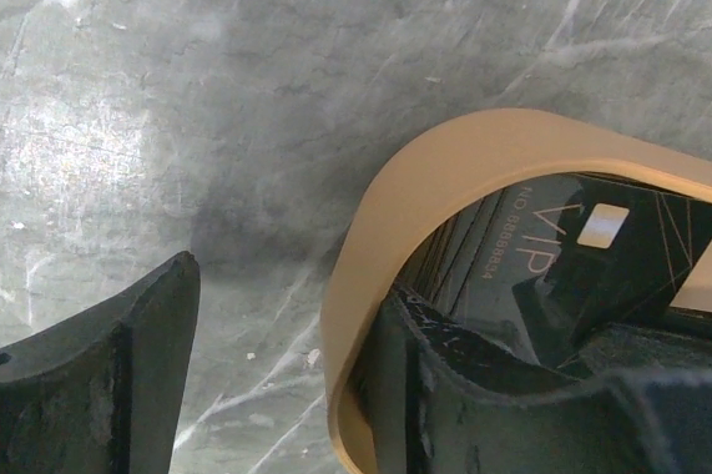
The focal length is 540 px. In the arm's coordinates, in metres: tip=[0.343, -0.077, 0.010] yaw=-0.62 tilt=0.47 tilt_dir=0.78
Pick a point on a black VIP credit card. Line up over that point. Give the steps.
Black VIP credit card: pixel (566, 255)
Going straight down, the gripper lands at: (276, 252)
Offset right in the picture ≈ 0.068 m
Offset up in the picture ≈ 0.014 m
Picture right, in the arm's axes = (cos(yaw), sin(yaw)) = (cos(-0.62), sin(-0.62)) = (0.814, -0.581)
Picture up, in the arm's axes = (-sin(yaw), cos(yaw)) = (0.581, 0.814)
Move = offset right * picture right + offset up * picture up = 0.068 * (0.814, -0.581) + 0.014 * (0.581, 0.814) = (0.063, -0.028) m
Goal = tip + move = (0.343, -0.077) + (0.063, -0.028) = (0.406, -0.105) m
Length of the move = sqrt(0.063^2 + (-0.028)^2) = 0.069 m
Already lined up (within 0.02 m)? 0.069 >= 0.02, so no
